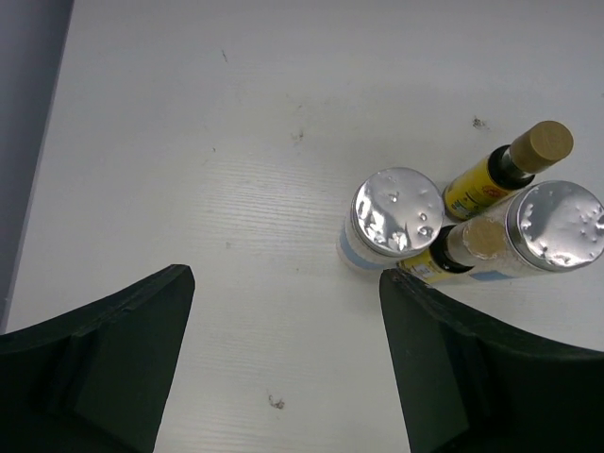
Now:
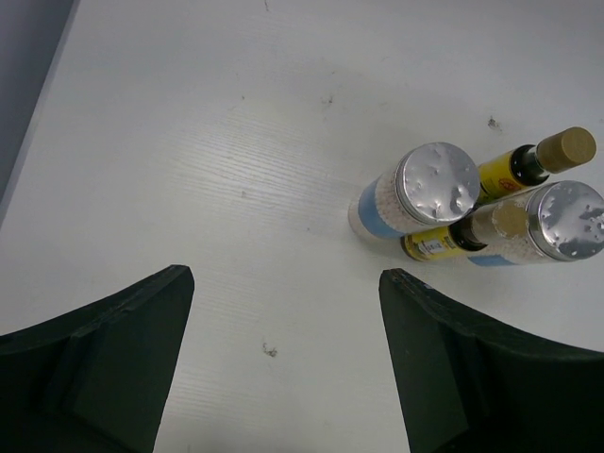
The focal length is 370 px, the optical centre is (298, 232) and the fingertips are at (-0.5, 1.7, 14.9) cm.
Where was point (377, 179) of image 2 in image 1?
[347, 212]
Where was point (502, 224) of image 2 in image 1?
[475, 244]
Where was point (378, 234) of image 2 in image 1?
[364, 266]
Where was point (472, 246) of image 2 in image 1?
[457, 269]
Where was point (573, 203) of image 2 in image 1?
[557, 205]
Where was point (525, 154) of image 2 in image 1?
[501, 157]
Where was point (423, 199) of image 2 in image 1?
[382, 232]
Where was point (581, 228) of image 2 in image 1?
[573, 233]
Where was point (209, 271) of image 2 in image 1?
[205, 328]
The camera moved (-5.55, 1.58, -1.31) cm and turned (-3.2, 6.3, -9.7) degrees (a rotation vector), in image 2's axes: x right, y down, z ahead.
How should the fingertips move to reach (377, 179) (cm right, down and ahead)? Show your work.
Same point in image 1: (347, 212)
Lens distortion: small
Without the rotation = (347, 212) rotated by (3.2, -6.3, 9.7) degrees = (311, 197)
Parallax in x = 311 - 377 = -66 px
Pixels from centre = 311 - 298 = 13 px
Depth = (focal length × move right - pixels from centre × move ahead) / parallax = (370 × (-5.55) - 13 × (-1.31)) / (-66) = (-2053.5 - (-17.03)) / (-66) = -2036.47 / (-66) = 30.9 cm
Right of the camera = (x - centre x) × depth / focal length = (377 - 298) × 30.9 / 370 = 6.6 cm
Down from the camera = (y - centre y) × depth / focal length = (179 - 232) × 30.9 / 370 = -4.4 cm
Offset = (right, down, depth) - fingertips = (6.6, -4.4, 30.9) - (-0.5, 1.7, 14.9) = (7.1, -6.1, 16.0) cm
Between the fingers? no
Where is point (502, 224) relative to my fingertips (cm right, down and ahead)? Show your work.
Same point in image 1: (475, 244)
Lens distortion: small
Without the rotation = (475, 244) rotated by (3.2, -6.3, 9.7) degrees = (425, 248)
Parallax in x = 425 - 502 = -77 px
Pixels from centre = 425 - 298 = 127 px
Depth = (focal length × move right - pixels from centre × move ahead) / parallax = (370 × (-5.55) - 127 × (-1.31)) / (-77) = (-2053.5 - (-166.37)) / (-77) = -1887.13 / (-77) = 24.5 cm
Right of the camera ≈ 13.7 cm
Down from the camera ≈ -0.6 cm
Offset = (right, down, depth) - fingertips = (13.7, -0.6, 24.5) - (-0.5, 1.7, 14.9) = (14.2, -2.3, 9.6) cm
Between the fingers? no
